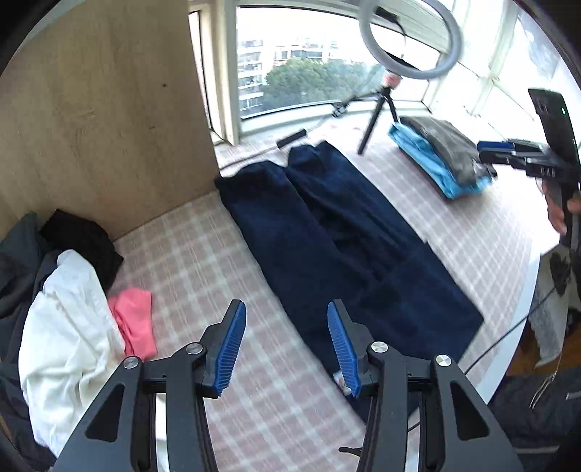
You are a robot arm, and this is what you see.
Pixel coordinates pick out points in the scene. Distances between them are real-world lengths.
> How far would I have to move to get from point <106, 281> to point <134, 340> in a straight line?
Roughly 10.6cm
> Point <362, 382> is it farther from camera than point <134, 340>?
No
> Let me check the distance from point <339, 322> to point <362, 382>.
Roughly 3.4cm
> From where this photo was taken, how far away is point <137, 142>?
Roughly 24.7cm
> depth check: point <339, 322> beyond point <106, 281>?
No
